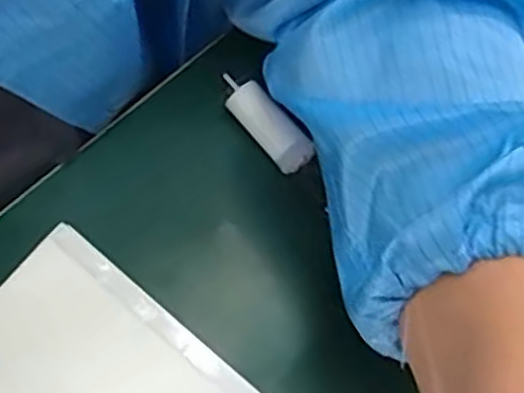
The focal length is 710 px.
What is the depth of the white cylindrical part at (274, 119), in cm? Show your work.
Edge pixels: (224, 74), (306, 166)
Actual size ≈ 6.2 cm
Size in the image = √((306 - 224)² + (166 - 74)²) = 123 px
Distance from the camera = focal length · actual size / size in the image = 710 · 6.2 / 123 = 35.8 cm
